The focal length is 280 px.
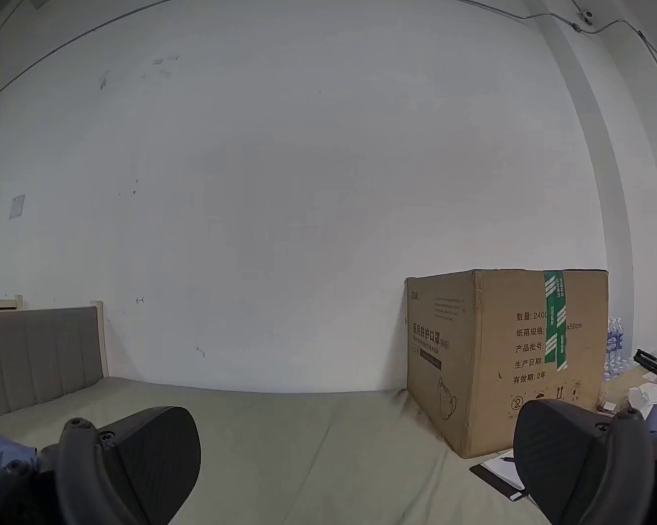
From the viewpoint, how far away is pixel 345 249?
1225mm

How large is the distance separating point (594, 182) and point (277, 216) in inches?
82.61

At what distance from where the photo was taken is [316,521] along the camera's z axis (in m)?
0.383

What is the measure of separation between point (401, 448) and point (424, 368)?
0.352 metres

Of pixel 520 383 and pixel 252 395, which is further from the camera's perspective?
pixel 252 395

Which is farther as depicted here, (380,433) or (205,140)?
(205,140)

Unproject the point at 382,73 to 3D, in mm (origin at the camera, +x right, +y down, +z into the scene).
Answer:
(278, -1049, 1324)

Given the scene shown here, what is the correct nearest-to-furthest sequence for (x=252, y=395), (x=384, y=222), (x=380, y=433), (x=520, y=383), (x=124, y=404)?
1. (x=520, y=383)
2. (x=380, y=433)
3. (x=124, y=404)
4. (x=252, y=395)
5. (x=384, y=222)

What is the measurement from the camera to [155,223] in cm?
122.1

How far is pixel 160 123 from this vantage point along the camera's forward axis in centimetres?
127.7

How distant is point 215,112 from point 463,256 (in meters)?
1.449

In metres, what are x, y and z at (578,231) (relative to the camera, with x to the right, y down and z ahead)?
(1.541, -0.211, 1.285)

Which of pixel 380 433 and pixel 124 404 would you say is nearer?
pixel 380 433

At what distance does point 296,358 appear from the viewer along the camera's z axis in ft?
3.848

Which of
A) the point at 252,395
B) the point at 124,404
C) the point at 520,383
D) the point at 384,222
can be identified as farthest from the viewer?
the point at 384,222

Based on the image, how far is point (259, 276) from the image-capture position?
3.958ft

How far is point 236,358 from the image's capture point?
1.167 m

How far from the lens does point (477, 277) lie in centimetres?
59.9

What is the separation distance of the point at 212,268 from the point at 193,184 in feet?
1.398

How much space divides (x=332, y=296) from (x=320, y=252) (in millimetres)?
197

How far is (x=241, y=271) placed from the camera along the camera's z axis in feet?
3.960

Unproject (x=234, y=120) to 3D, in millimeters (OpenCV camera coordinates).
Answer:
(-486, -715, 1279)

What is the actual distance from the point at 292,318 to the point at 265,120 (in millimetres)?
958
